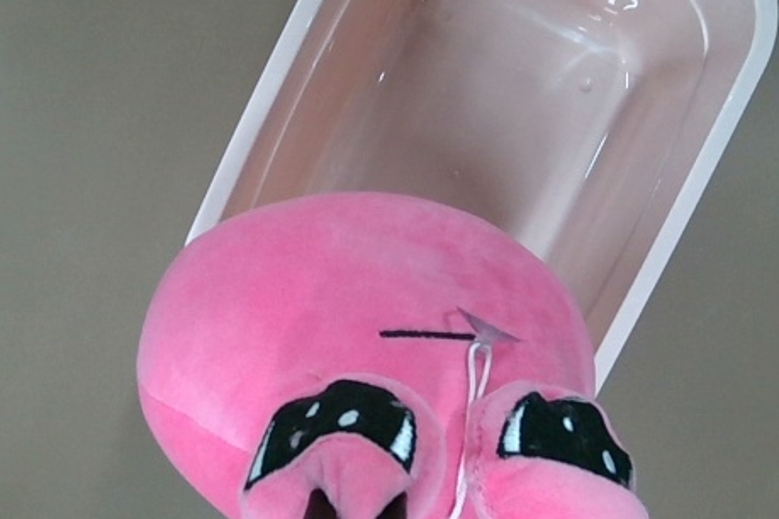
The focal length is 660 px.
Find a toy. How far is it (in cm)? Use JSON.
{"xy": [365, 348], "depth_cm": 19.7}
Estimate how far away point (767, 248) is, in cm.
49.4
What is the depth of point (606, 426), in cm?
18.6
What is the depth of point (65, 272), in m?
0.492
